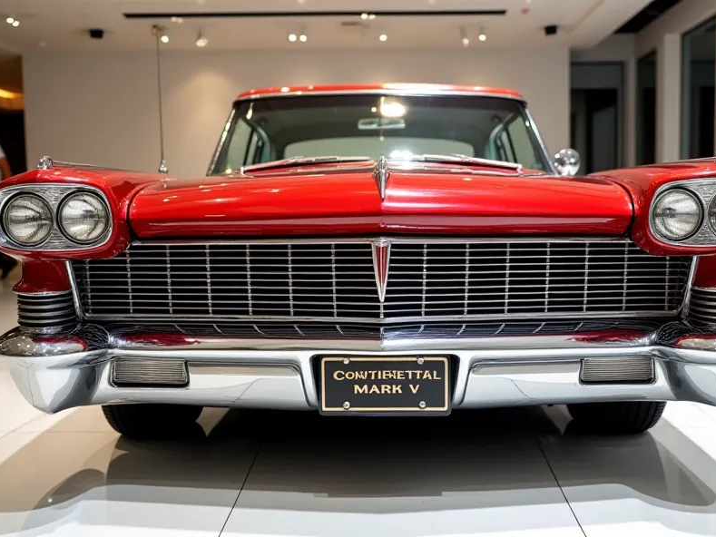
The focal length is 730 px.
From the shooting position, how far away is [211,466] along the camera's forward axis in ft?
7.32

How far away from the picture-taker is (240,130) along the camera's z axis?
3109mm

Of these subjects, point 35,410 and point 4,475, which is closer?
point 4,475

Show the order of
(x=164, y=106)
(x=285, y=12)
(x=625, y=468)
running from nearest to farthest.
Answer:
(x=625, y=468), (x=285, y=12), (x=164, y=106)

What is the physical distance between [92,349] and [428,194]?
94cm

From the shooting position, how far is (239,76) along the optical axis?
1087 centimetres

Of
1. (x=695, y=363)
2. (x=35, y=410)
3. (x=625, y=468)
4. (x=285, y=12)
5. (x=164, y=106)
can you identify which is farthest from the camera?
(x=164, y=106)

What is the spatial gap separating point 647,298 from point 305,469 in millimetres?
1096

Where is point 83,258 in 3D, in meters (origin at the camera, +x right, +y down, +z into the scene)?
(-0.71, -0.02, 1.94)

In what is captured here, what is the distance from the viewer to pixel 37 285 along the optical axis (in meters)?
1.96

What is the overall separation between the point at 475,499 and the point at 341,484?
1.23 ft

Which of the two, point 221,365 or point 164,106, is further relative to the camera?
point 164,106

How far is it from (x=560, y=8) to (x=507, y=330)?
7.91 meters

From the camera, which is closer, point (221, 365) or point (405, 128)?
point (221, 365)

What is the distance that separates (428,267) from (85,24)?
29.2ft

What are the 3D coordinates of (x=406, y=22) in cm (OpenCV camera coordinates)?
(62, -316, 935)

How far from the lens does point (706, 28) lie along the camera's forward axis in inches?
367

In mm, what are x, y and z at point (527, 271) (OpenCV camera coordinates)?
(446, 8, 1902)

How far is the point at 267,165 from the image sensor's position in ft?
8.81

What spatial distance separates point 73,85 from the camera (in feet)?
36.2

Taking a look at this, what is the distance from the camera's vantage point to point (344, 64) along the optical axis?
1080 cm

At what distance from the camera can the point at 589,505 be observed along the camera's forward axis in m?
1.89

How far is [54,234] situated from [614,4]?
26.7 ft
